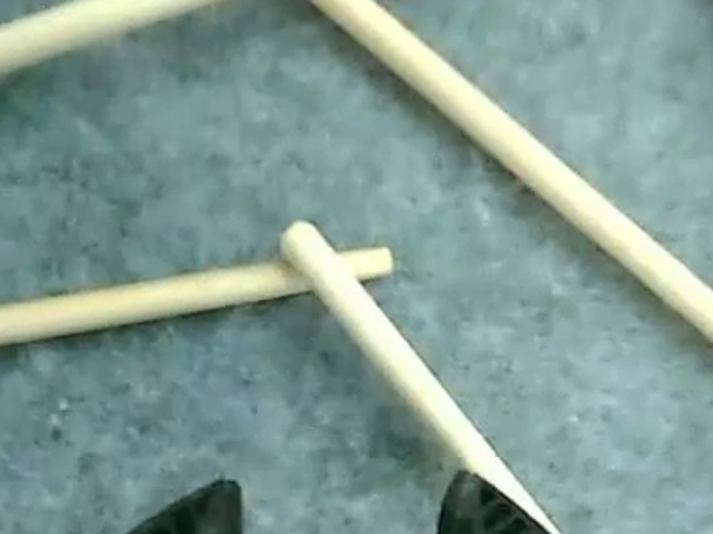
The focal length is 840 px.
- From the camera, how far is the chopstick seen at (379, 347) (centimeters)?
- 12.4 centimeters.
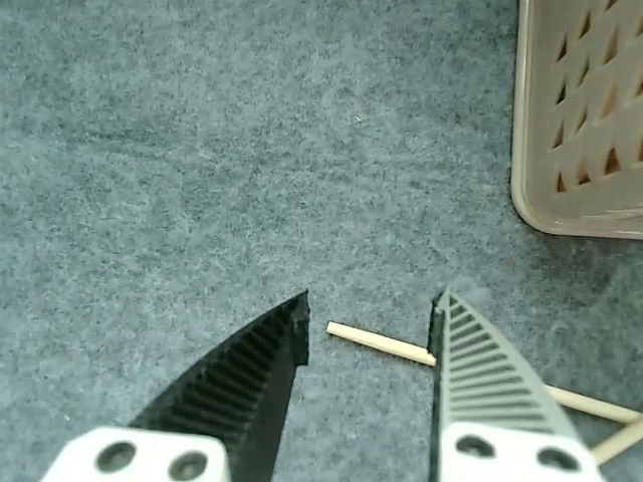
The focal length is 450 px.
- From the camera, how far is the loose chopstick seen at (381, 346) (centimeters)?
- 18.4 centimeters.
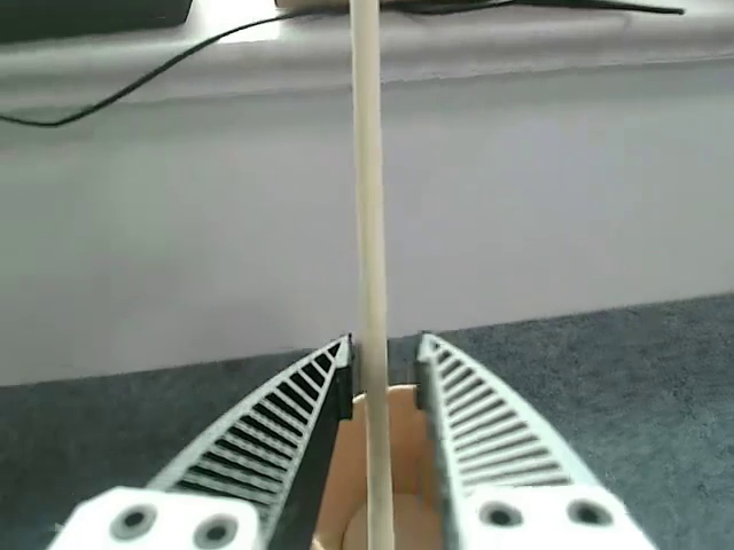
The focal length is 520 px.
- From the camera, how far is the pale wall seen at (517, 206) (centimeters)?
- 38.2 centimeters.
